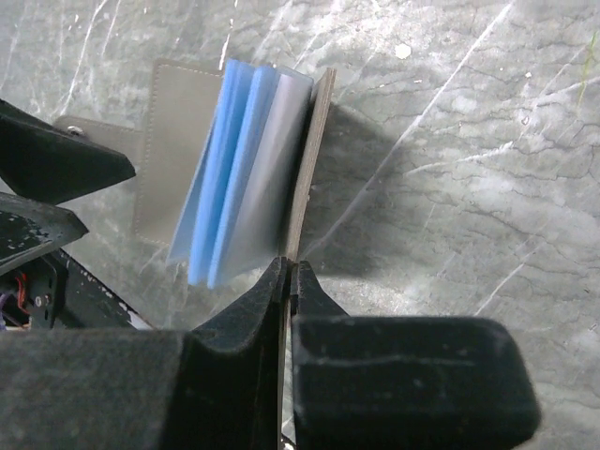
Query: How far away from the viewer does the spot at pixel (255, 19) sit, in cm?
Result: 21.9 cm
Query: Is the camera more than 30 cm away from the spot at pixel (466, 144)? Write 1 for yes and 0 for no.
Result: 0
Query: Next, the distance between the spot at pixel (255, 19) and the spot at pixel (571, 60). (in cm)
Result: 16.5 cm
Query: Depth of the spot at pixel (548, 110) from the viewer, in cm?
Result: 14.4 cm
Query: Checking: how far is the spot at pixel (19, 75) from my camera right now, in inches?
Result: 15.4 in
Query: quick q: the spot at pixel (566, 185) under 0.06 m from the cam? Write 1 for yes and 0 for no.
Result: 0
